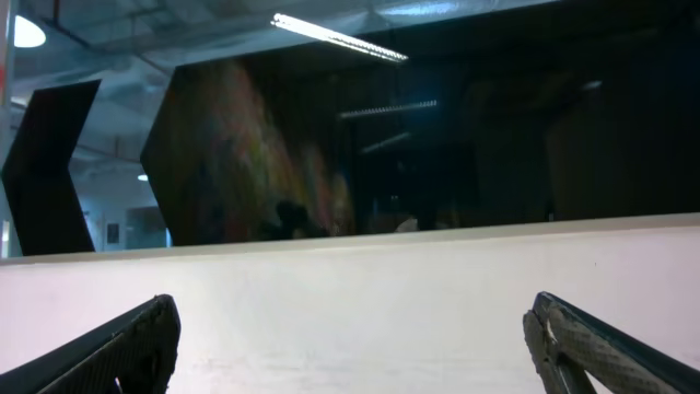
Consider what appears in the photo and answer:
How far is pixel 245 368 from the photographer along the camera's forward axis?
2.227ft

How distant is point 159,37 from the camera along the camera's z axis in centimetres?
86.7

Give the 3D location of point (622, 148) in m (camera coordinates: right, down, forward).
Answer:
(0.491, -0.083, 0.625)

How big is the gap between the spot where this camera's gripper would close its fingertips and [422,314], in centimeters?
57.4

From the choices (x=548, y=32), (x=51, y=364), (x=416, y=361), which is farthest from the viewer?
(x=548, y=32)

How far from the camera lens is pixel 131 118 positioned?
2.839 feet

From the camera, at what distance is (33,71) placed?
3.111 feet

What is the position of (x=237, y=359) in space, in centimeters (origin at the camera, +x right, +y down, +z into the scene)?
(-21.0, 31.8, 68.4)

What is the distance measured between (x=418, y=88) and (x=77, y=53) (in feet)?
2.923

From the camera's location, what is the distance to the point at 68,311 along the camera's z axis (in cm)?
77.3

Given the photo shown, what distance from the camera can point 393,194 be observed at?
2.316ft

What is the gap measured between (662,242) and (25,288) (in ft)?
4.169

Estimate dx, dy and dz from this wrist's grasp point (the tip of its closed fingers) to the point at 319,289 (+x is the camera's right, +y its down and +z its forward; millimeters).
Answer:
(-50, 142, 573)

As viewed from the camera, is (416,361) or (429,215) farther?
(429,215)

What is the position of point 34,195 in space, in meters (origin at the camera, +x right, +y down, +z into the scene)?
(-0.804, 0.000, 0.905)

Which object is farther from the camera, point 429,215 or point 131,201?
point 131,201

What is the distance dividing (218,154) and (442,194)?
49.7 centimetres

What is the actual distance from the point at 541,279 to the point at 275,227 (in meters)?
0.511

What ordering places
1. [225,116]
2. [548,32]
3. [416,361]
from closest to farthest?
[416,361] < [548,32] < [225,116]

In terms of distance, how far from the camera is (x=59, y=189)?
0.891m

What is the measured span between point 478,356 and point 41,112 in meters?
1.190

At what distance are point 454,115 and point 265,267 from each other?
1.560 feet

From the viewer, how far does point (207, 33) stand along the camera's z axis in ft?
2.746

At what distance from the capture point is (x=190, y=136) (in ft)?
2.701

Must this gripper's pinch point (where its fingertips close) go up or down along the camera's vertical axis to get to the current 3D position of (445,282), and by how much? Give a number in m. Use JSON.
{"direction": "down", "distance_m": 0.119}

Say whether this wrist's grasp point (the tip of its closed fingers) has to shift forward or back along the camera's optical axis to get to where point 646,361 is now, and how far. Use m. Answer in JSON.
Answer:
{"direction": "back", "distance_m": 0.035}
